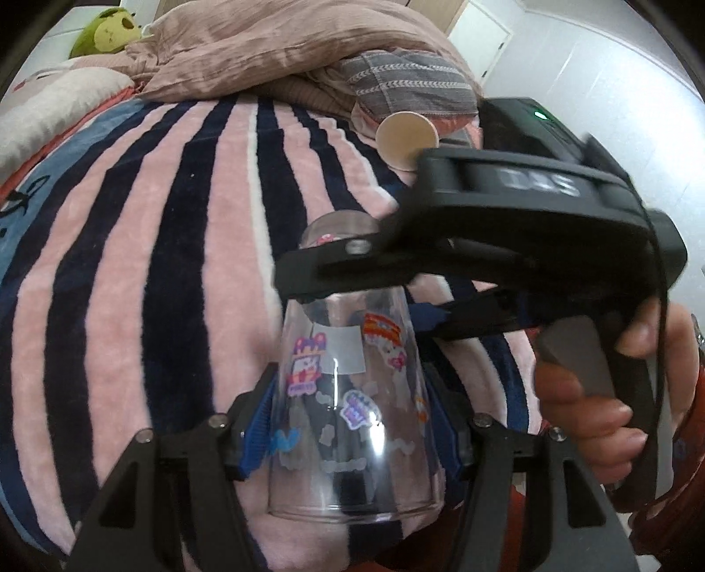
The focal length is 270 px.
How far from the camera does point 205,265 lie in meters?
0.130

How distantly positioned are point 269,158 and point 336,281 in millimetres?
204

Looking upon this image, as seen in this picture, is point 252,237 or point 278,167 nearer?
point 252,237

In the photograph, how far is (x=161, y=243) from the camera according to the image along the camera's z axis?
0.126 m

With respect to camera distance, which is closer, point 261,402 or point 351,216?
point 261,402

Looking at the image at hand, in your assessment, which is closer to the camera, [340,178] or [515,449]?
[515,449]

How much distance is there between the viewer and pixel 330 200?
22.5 cm

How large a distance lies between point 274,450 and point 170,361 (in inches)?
2.37

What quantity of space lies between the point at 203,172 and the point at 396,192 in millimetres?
192

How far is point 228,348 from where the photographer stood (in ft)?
0.363

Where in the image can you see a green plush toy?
(105,31)

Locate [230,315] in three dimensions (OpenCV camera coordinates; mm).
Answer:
(-58, 8, 120)

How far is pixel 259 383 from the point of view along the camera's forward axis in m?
0.095

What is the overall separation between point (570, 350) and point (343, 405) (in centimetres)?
9.1

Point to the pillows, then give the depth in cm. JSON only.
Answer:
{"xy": [396, 83], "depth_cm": 34.7}

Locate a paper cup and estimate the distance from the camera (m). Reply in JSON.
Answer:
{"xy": [406, 136], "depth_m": 0.294}

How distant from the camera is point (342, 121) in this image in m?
0.429

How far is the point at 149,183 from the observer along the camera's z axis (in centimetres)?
15.0

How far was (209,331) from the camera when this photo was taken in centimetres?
11.1

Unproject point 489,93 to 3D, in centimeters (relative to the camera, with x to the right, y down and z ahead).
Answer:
(155.8, -231.9, 210.2)
